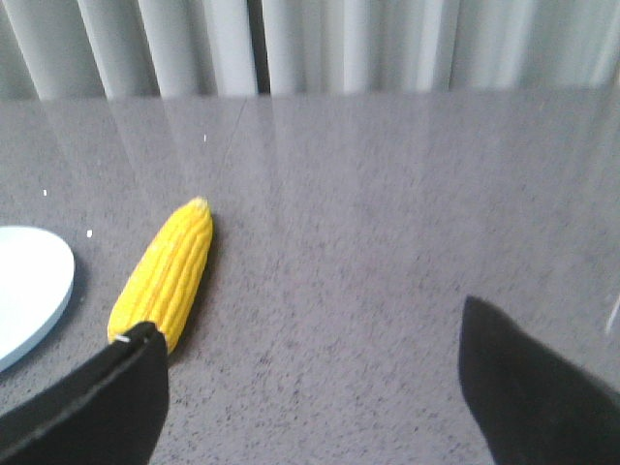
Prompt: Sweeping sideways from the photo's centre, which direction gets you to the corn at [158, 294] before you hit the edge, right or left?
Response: Left.

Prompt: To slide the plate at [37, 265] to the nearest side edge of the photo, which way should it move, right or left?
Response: Left.

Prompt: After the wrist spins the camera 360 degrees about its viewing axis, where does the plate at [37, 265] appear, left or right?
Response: Left.

